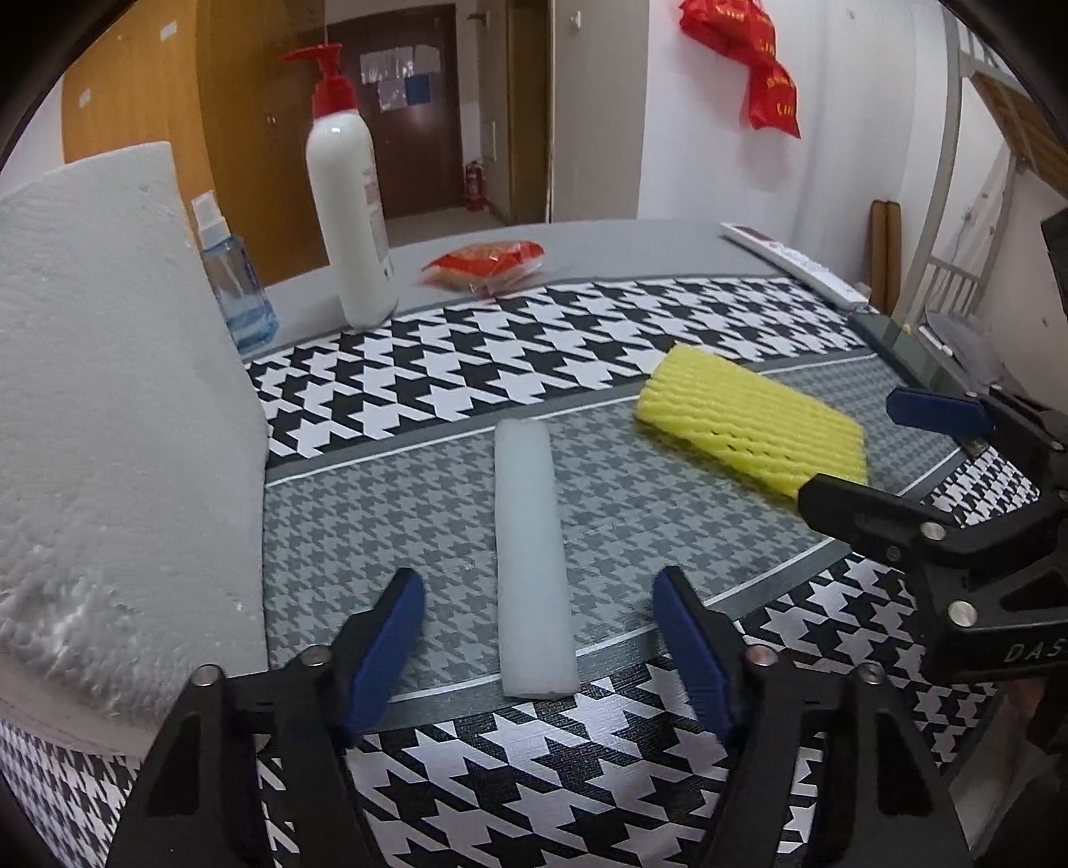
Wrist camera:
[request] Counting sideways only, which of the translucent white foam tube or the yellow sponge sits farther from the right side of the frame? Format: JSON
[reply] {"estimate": "the translucent white foam tube"}
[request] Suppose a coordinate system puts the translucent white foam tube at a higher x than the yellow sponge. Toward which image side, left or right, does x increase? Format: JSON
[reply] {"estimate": "left"}
